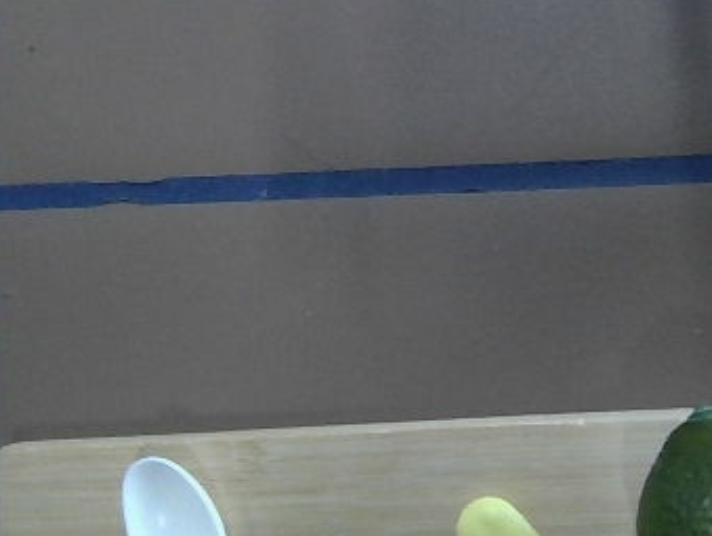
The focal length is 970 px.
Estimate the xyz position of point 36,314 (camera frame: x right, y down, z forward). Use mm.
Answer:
(-121, 17, 384)

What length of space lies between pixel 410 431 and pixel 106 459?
110 mm

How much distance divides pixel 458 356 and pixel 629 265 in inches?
2.68

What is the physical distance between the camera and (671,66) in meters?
0.33

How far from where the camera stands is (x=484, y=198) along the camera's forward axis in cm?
34.7

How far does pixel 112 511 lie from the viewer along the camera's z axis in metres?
0.35

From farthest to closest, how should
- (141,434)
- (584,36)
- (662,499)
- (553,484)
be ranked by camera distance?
(141,434), (584,36), (553,484), (662,499)

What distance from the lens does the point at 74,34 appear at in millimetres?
387

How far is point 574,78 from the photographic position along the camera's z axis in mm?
342

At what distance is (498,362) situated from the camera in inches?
13.45

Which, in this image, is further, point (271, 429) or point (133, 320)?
point (133, 320)

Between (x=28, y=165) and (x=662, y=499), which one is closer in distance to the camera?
(x=662, y=499)

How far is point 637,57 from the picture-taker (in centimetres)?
33.7

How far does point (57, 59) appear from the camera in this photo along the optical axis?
388 mm

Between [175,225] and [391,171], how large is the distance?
0.09 metres

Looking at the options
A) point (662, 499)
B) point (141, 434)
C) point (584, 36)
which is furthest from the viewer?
point (141, 434)

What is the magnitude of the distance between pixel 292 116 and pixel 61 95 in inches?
3.64

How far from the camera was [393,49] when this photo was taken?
35.8cm

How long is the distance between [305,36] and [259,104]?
0.100 ft

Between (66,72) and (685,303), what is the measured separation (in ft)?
0.82

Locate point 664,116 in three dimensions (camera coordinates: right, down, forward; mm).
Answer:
(109, -53, 334)

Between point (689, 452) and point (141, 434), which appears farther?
point (141, 434)

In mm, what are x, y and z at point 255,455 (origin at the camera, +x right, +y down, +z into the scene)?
(-35, 65, 345)
